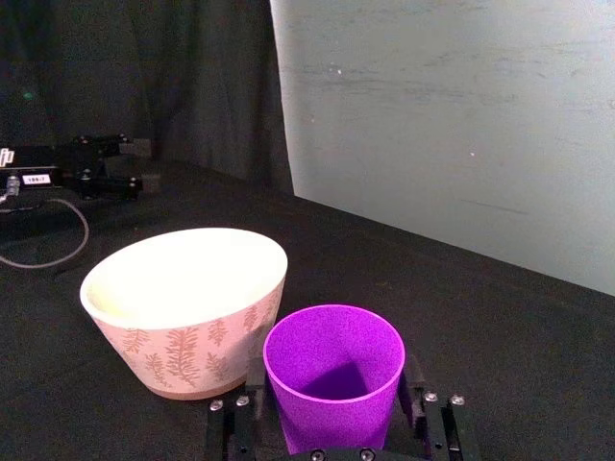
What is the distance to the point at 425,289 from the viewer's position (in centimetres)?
36.4

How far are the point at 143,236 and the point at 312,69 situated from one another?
0.587 metres

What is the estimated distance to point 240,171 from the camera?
37.76 inches

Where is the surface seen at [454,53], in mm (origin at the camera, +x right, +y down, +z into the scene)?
(252, -305, 644)

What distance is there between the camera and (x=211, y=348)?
8.47 inches

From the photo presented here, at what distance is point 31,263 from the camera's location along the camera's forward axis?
42.5 centimetres

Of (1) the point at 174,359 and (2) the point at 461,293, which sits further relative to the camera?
(2) the point at 461,293

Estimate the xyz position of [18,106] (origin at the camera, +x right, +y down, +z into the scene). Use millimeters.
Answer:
(-530, -230, 689)

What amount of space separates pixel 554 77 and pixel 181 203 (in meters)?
0.601

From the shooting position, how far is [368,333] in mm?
166

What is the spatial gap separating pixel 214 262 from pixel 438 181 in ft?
1.813

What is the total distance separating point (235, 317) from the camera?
212 millimetres

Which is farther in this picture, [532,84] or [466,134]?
[466,134]

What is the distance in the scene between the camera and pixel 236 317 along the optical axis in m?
0.213

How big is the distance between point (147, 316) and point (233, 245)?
8.6cm

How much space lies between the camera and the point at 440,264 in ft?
1.312

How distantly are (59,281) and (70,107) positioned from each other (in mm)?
504

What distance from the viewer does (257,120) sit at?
2.977ft

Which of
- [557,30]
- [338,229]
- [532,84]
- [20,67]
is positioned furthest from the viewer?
[20,67]

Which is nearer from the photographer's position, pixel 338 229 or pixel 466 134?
pixel 338 229

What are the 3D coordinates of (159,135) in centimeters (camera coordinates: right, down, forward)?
(-34.1, -22.0, 86.9)

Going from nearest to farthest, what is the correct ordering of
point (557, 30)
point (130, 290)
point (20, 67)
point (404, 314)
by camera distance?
point (130, 290)
point (404, 314)
point (557, 30)
point (20, 67)

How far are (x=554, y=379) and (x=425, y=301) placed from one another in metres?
0.116
